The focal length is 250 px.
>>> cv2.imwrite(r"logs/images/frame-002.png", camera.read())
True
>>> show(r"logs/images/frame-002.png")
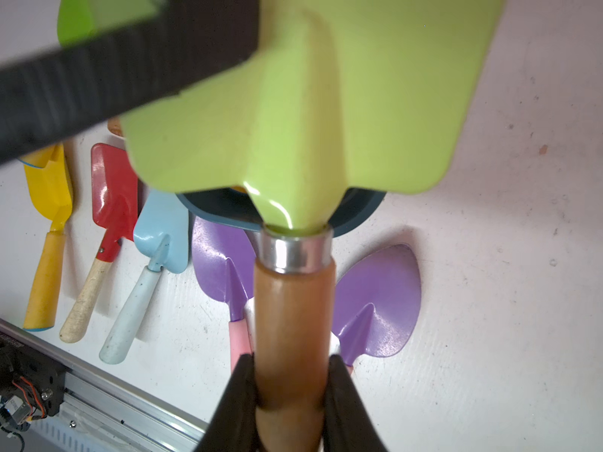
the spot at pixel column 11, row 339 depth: 34.3 centimeters.
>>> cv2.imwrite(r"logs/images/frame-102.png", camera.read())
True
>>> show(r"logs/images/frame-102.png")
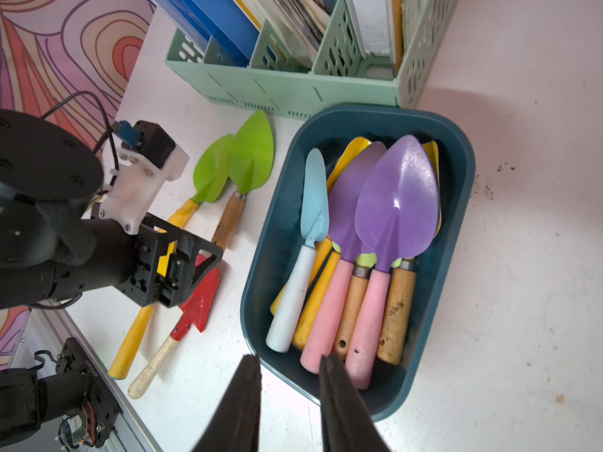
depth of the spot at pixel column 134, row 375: 40.3 centimeters.
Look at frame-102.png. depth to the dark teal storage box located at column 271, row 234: 27.3 centimeters.
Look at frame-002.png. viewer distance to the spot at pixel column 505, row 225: 19.8 centimeters.
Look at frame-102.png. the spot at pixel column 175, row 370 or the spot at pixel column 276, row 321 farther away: The spot at pixel column 175, row 370.
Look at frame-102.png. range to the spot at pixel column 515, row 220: 23.1 centimeters.
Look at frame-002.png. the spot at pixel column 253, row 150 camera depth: 6.0 centimeters.
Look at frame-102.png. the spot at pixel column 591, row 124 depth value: 22.0 centimeters.
